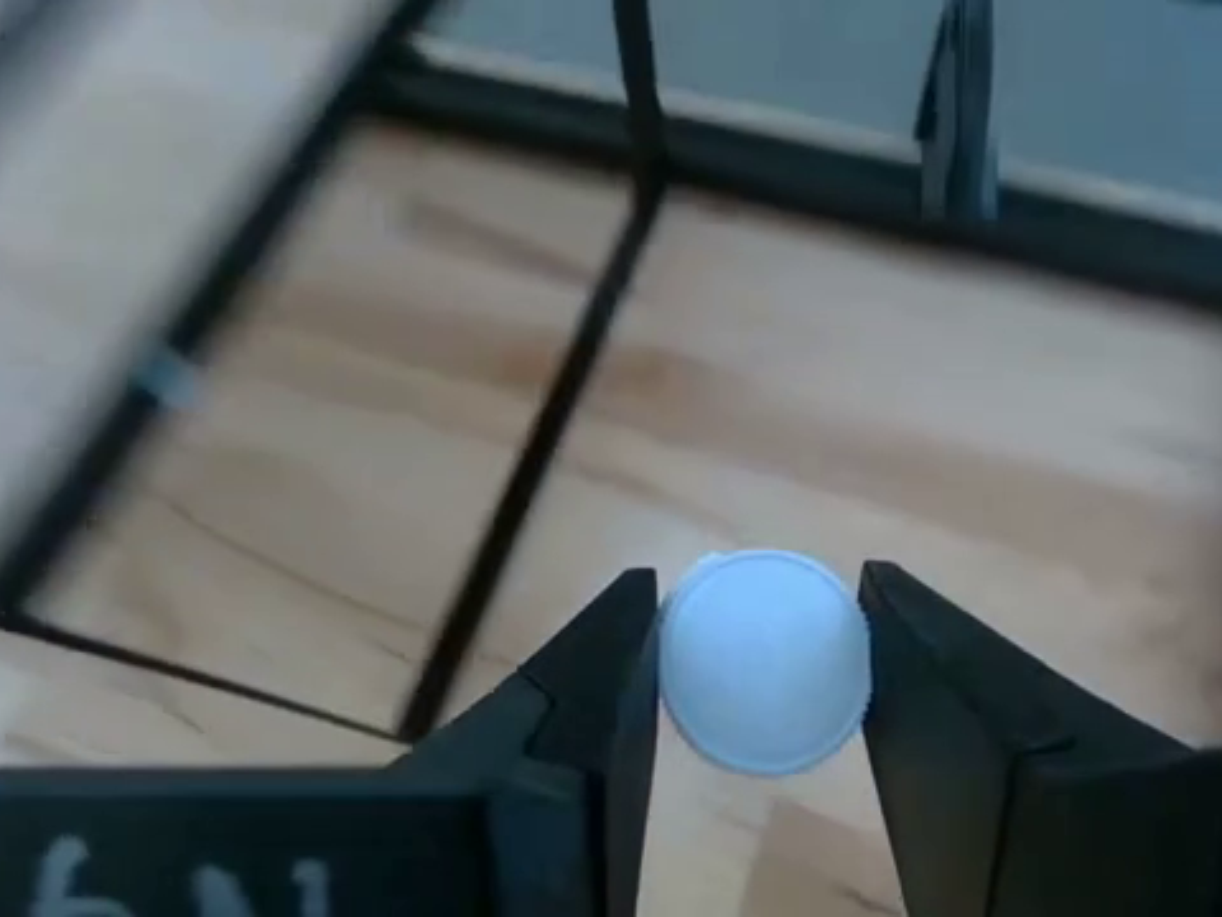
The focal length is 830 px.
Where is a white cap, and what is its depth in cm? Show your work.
Location: (767, 648)
Edge pixels: (765, 551), (765, 775)
Size in pixels = 775 − 551 = 224 px
Real size ≈ 2.6 cm
Distance from the camera = focal length × real size / size in pixels = 830 × 2.6 / 224 = 9.6 cm
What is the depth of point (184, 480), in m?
0.272
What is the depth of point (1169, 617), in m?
0.226
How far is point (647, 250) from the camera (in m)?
0.292
